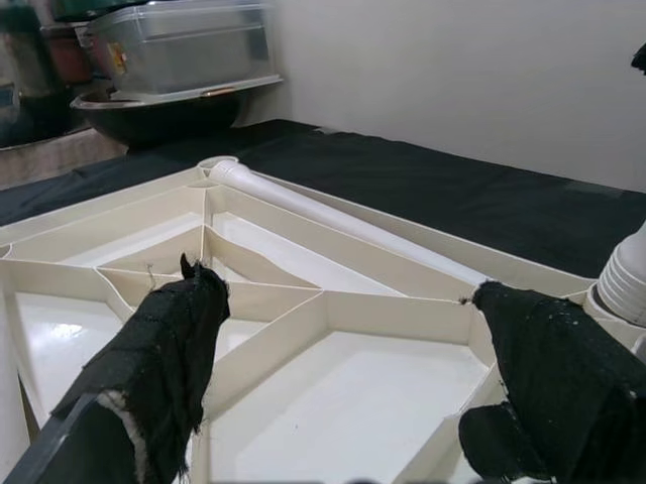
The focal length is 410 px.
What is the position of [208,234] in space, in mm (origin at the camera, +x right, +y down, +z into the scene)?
(-116, -7, 395)

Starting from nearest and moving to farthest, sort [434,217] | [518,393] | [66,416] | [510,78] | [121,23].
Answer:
[66,416] < [518,393] < [434,217] < [510,78] < [121,23]

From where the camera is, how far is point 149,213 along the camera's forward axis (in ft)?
1.540

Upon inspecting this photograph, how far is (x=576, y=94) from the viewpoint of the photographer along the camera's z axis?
1.672 feet

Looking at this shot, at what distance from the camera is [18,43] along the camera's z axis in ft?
2.938

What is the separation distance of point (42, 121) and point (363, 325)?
0.997 meters

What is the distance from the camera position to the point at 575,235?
1.334 ft

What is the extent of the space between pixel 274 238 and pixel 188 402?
342mm

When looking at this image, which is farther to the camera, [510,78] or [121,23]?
[121,23]

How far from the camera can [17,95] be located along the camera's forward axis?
89.9 cm

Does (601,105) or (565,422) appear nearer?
(565,422)

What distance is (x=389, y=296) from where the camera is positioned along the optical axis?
282mm

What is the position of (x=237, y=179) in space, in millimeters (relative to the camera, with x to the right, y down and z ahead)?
(-108, -72, 486)

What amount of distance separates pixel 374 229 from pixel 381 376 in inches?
5.55

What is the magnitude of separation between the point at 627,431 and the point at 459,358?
21.1 centimetres

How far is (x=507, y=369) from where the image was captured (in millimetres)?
90

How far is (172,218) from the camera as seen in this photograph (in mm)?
477

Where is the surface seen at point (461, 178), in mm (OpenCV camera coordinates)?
(175, -83, 552)

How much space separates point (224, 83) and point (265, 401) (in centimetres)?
69.5

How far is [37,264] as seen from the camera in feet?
1.145

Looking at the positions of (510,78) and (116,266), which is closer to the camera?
(116,266)

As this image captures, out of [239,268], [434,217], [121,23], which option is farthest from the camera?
[121,23]

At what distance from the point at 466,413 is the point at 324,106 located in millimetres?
785
